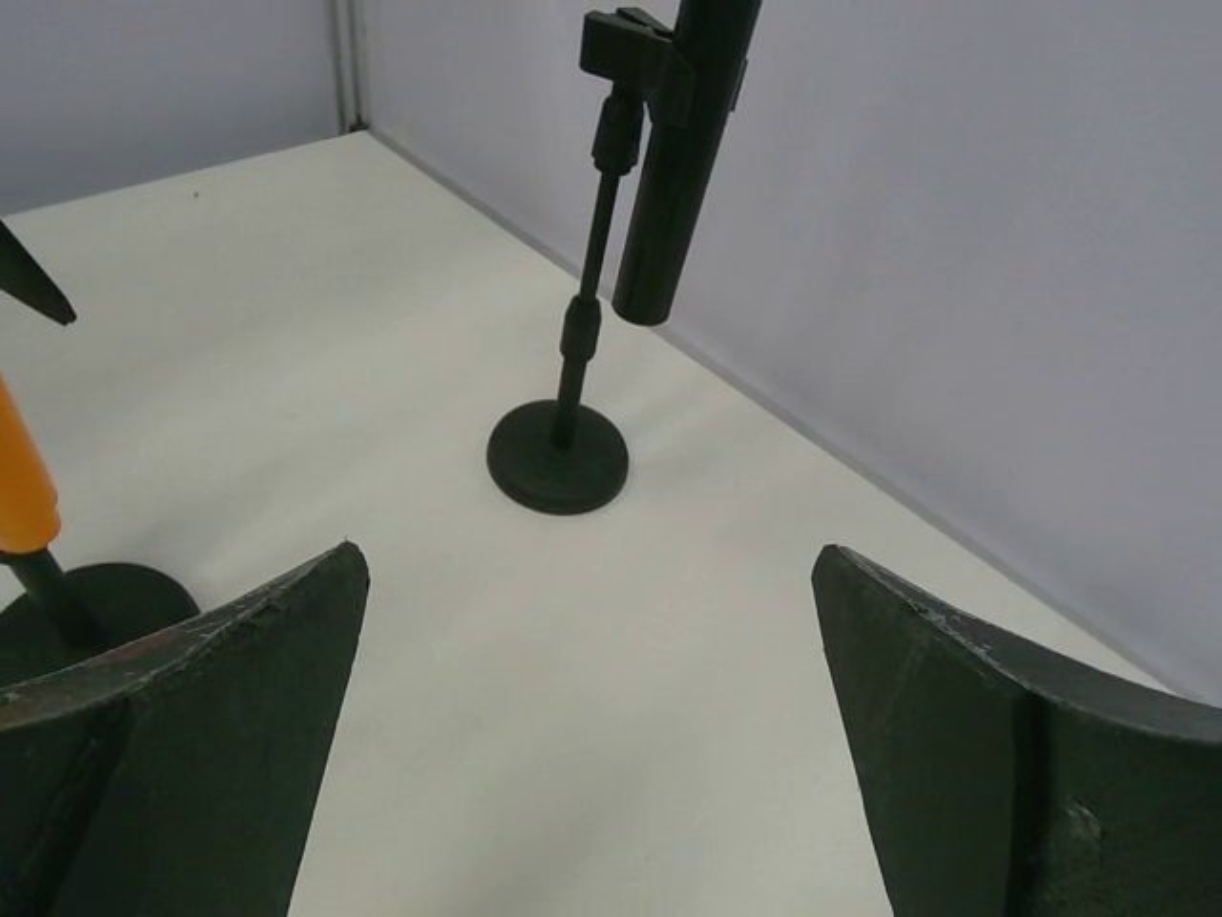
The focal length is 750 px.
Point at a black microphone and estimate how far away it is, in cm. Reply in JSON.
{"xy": [715, 29], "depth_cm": 32.4}
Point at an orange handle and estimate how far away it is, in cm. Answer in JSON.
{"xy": [27, 491], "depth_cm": 28.7}
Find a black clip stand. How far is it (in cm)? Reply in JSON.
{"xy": [558, 457], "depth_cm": 56.6}
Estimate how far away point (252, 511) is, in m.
0.504
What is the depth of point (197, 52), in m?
0.770
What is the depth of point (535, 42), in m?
0.702
